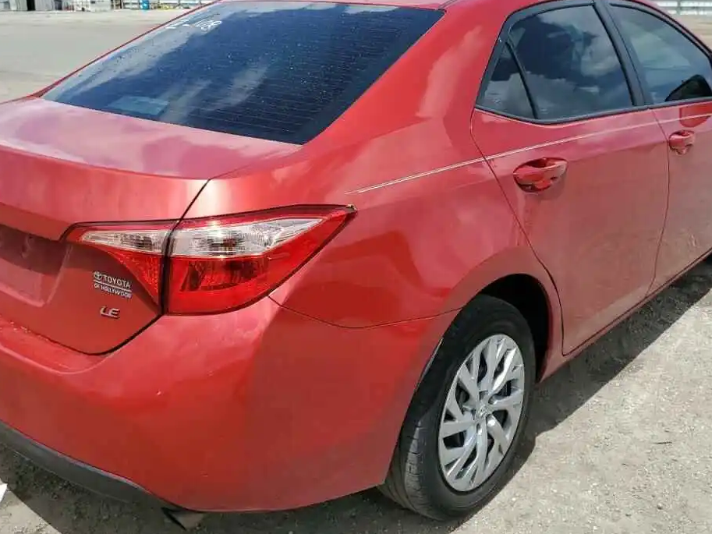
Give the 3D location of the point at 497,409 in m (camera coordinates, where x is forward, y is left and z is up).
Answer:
(2.68, -0.46, -0.47)

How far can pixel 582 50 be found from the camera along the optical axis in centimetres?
309

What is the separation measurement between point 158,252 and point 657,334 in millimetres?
2926

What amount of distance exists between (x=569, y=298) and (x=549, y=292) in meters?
0.18

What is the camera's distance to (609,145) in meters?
2.98

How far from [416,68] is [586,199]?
33.6 inches

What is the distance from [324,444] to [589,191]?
138cm

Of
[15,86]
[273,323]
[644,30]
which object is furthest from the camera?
[15,86]

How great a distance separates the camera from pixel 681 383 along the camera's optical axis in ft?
11.7

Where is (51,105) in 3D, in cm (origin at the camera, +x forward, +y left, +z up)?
(265, 100, 53)

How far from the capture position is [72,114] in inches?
98.0

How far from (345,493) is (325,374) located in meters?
0.43

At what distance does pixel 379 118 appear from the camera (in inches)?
88.3

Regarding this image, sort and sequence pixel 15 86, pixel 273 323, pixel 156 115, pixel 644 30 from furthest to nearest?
1. pixel 15 86
2. pixel 644 30
3. pixel 156 115
4. pixel 273 323

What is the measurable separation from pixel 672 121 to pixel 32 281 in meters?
2.65

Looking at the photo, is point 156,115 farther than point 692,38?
No

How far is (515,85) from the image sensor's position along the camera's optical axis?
270 centimetres

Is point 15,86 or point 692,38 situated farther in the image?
point 15,86

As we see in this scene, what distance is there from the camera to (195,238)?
1.90 metres

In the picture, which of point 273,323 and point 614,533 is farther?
point 614,533

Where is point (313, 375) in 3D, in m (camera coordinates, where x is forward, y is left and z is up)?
(2.03, 0.10, -0.27)

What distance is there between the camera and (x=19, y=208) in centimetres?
211

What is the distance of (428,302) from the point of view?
2.22m
